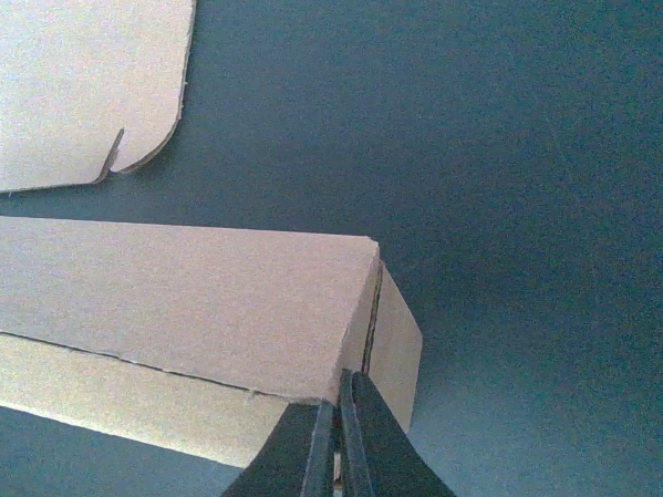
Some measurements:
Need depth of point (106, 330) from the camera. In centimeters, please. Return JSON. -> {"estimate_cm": 13.2}
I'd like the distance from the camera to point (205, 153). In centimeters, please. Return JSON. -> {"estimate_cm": 37.1}
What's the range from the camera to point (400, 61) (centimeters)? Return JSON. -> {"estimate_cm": 34.8}
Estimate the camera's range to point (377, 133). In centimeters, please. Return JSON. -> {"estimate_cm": 33.5}
